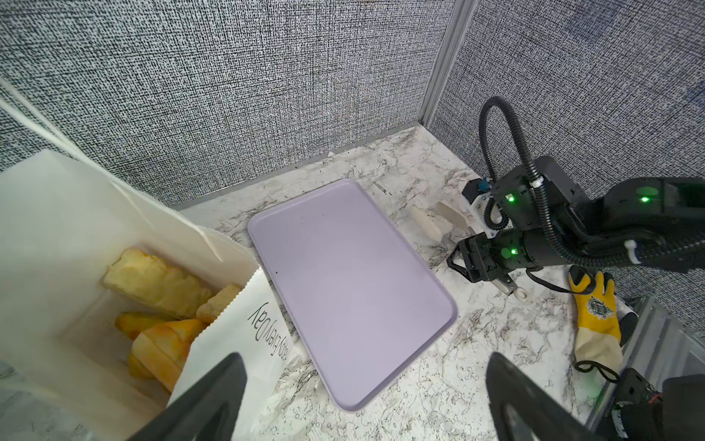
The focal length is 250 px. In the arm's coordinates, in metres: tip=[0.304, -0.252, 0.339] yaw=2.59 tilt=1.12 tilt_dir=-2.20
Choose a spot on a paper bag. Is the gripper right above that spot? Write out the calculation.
Paper bag: at (74, 216)
Going straight down, the gripper lands at: (324, 411)
Gap right in the image ≈ -0.256 m
Gap up in the image ≈ 0.134 m
Image right, in the arm's axes = (cos(yaw), sin(yaw)) = (cos(2.59), sin(2.59)) = (-0.852, 0.524)
Image up, in the arm's axes = (-sin(yaw), cos(yaw)) = (-0.524, -0.852)
Move = gap right × image right + gap up × image up = -0.256 × (-0.852, 0.524) + 0.134 × (-0.524, -0.852) = (0.148, -0.248) m
New position = tip + move = (0.304, -0.252) + (0.148, -0.248) = (0.452, -0.500) m
Length of the move = √(0.148² + (-0.248)²) = 0.289 m
Lined up (within 0.02 m)? 0.289 ≥ 0.02, so no
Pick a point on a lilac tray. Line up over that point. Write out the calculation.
Lilac tray: at (370, 307)
Going straight down, the gripper lands at: (324, 411)
Gap right in the image ≈ 0.070 m
Gap up in the image ≈ 0.143 m
Image right, in the arm's axes = (cos(yaw), sin(yaw)) = (cos(2.59), sin(2.59)) = (-0.852, 0.524)
Image up, in the arm's axes = (-sin(yaw), cos(yaw)) = (-0.524, -0.852)
Move = gap right × image right + gap up × image up = 0.070 × (-0.852, 0.524) + 0.143 × (-0.524, -0.852) = (-0.135, -0.085) m
New position = tip + move = (0.304, -0.252) + (-0.135, -0.085) = (0.169, -0.337) m
Length of the move = √((-0.135)² + (-0.085)²) = 0.160 m
Lined up to begin with (within 0.02 m)? 0.160 ≥ 0.02, so no
